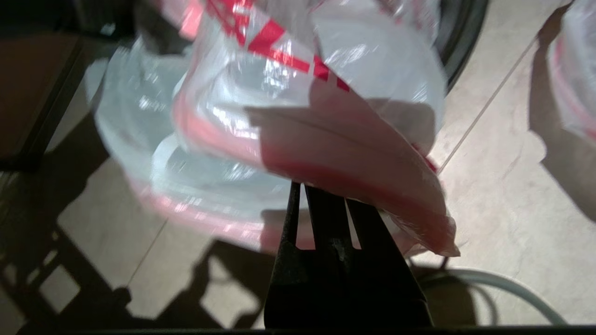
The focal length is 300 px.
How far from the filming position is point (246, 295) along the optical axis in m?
0.468

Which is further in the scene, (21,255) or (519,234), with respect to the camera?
(21,255)

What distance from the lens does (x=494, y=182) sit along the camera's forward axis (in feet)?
1.269

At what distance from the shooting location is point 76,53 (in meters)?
0.548

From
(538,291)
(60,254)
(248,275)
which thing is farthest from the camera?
(60,254)

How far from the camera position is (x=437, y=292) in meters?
0.399

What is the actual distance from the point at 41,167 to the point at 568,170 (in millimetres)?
869

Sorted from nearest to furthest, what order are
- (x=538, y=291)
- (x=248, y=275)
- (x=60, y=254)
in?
(x=538, y=291) → (x=248, y=275) → (x=60, y=254)

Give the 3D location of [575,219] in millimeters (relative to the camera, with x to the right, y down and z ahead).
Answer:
(335, 61, 364)

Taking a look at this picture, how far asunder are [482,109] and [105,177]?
62.1cm

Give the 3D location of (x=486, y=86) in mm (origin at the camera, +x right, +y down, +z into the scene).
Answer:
(246, -110, 394)

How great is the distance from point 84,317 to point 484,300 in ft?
2.161

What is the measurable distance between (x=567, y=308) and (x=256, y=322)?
410 mm

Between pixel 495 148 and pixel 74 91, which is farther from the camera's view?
pixel 74 91

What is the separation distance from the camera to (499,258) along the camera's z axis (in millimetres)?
382

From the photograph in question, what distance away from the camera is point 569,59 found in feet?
1.074

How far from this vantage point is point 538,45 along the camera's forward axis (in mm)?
381

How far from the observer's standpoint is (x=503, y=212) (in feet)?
1.257

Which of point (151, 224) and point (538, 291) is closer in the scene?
point (538, 291)

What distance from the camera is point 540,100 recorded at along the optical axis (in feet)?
1.240

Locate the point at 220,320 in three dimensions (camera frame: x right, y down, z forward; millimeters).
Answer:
(-126, 241, 479)

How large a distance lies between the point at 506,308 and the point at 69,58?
2.615 ft

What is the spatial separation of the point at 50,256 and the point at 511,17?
0.859 meters
